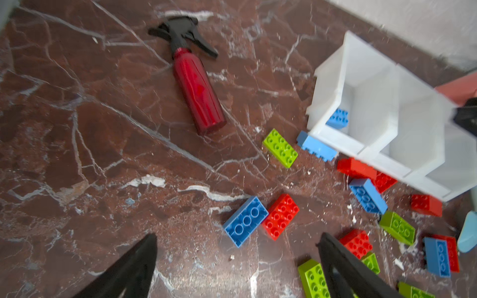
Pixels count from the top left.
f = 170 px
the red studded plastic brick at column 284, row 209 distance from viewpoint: 10.5 in
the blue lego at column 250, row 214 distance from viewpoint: 9.7 in
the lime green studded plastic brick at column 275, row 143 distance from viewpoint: 11.6 in
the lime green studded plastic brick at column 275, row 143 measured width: 1.3 in
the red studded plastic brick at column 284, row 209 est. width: 1.5 in
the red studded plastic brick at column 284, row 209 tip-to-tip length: 2.5 in
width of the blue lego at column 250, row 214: 1.5 in
